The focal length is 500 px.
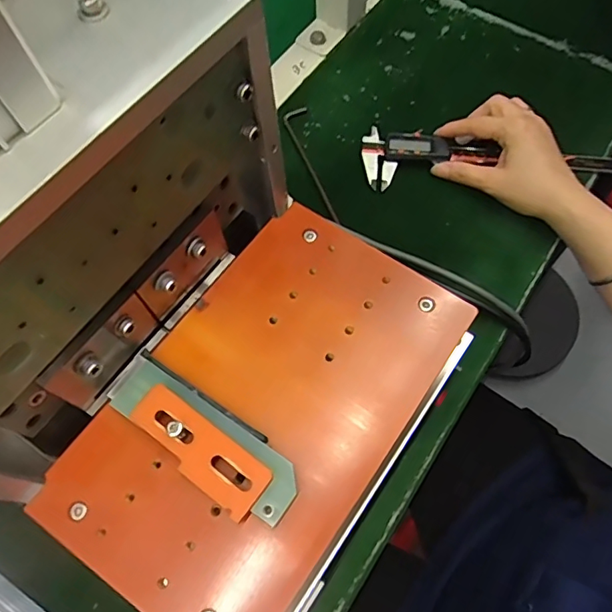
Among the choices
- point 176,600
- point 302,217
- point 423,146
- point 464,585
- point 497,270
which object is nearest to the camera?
point 176,600

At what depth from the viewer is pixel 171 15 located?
0.210 metres

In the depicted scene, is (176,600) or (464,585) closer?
(176,600)

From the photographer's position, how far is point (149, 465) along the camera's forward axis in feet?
0.858

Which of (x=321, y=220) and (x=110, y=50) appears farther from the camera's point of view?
(x=321, y=220)

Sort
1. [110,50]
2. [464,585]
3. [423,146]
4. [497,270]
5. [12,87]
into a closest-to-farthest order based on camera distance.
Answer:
[12,87], [110,50], [464,585], [497,270], [423,146]

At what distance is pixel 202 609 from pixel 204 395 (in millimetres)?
103

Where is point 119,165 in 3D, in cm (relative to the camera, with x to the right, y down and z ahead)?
(-7.2, -5.4, 20.3)

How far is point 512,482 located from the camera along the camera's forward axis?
0.461 m

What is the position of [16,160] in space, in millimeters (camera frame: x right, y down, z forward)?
(-98, -49, 179)

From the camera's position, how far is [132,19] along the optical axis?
209mm

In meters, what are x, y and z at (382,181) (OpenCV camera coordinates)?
(0.071, -0.115, 0.467)

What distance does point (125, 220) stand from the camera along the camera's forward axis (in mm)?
219

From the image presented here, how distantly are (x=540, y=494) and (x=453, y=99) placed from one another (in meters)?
0.398

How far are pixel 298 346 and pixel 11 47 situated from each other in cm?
18.2

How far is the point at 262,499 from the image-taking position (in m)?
0.243

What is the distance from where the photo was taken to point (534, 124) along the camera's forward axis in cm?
42.0

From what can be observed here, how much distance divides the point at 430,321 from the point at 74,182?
19.3cm

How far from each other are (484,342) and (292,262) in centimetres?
18.2

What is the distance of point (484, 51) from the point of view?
0.551m

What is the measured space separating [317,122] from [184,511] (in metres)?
0.390

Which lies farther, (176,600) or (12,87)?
(176,600)

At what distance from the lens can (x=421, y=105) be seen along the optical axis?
1.723ft
